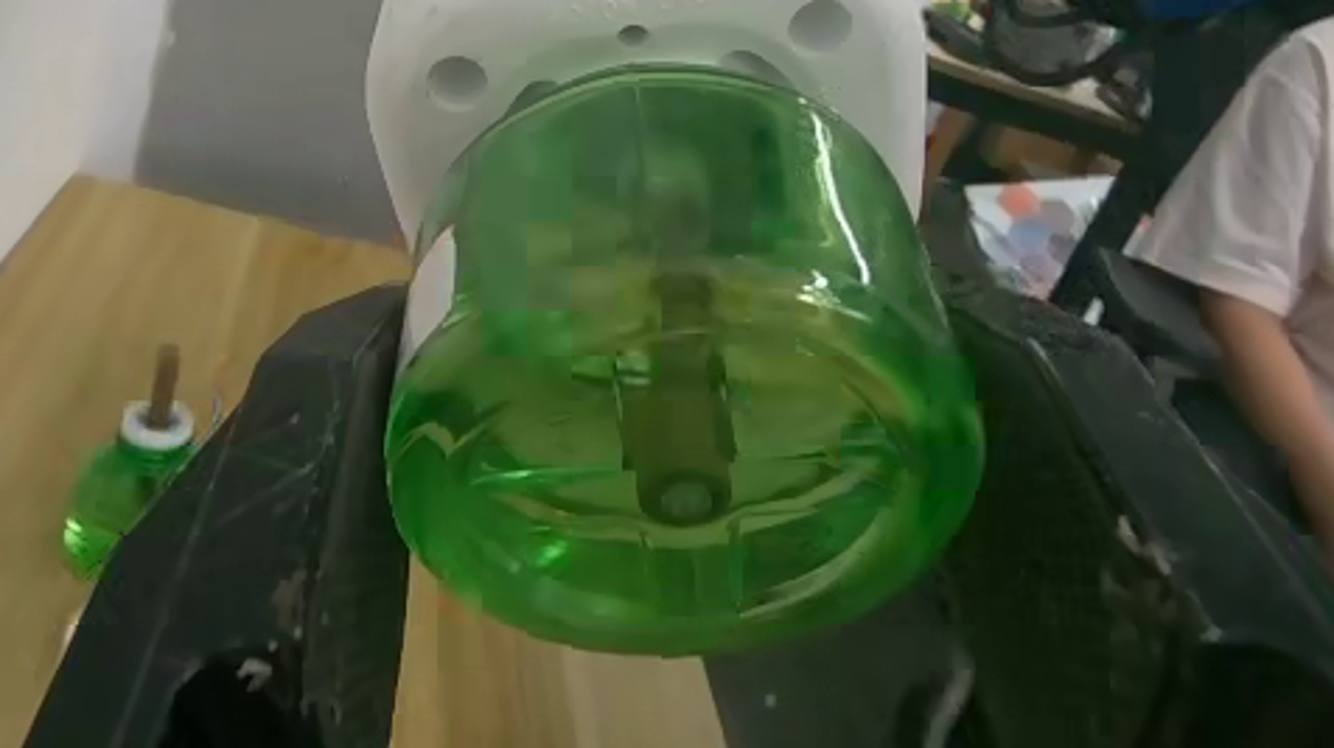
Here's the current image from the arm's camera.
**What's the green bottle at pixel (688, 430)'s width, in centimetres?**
3.7 cm

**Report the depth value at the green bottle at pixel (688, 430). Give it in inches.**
2.9 in

